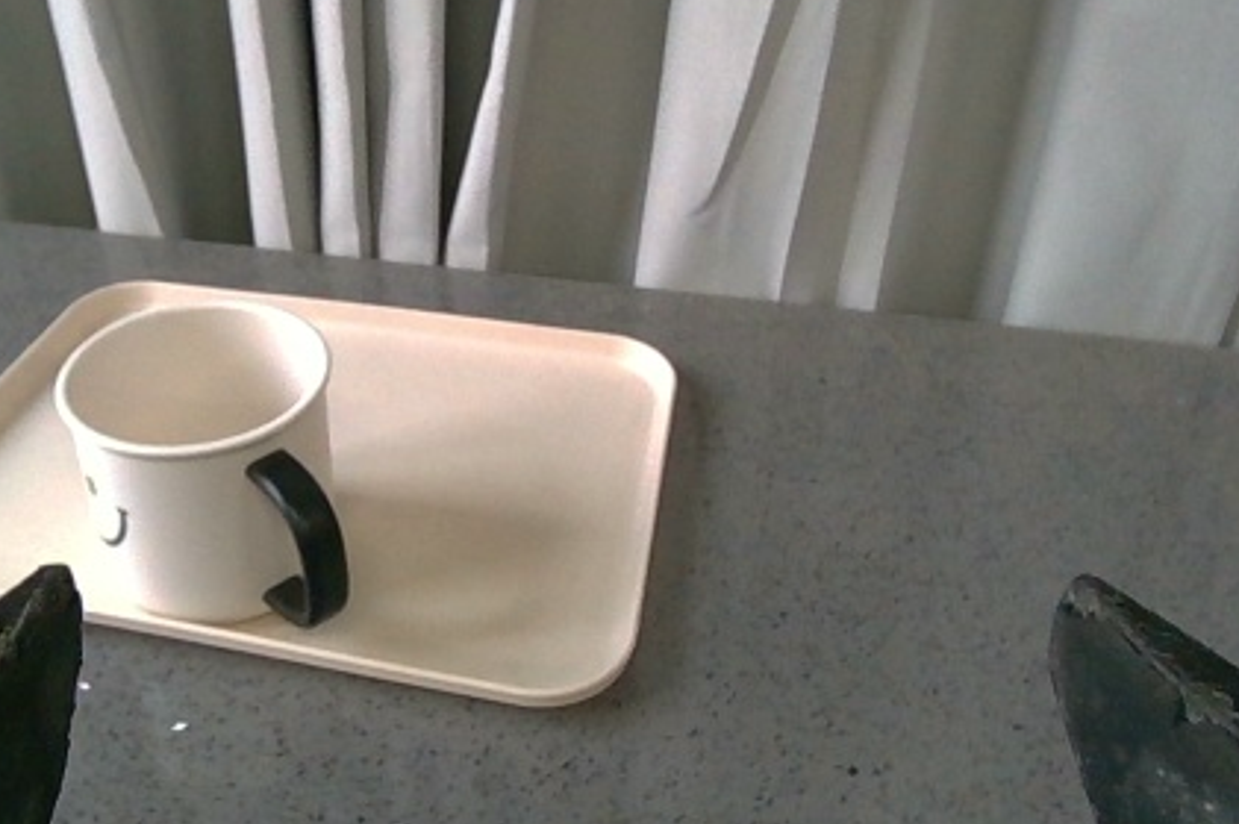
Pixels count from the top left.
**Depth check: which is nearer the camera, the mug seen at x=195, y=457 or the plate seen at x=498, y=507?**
mug

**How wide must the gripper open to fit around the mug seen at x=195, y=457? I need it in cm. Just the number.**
8.3

